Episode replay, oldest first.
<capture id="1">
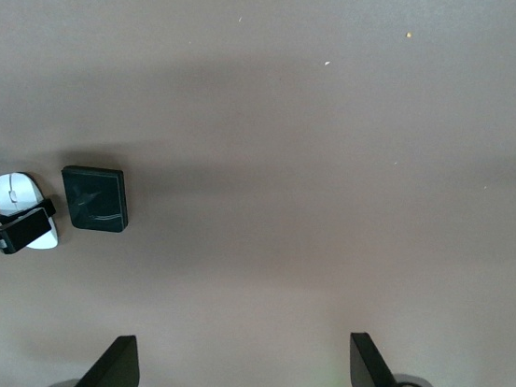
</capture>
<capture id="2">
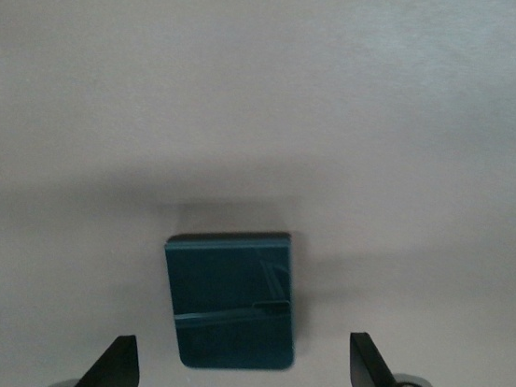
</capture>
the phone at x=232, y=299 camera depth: 21 centimetres
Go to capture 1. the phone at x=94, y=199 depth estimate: 45 centimetres
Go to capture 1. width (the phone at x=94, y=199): 8 centimetres
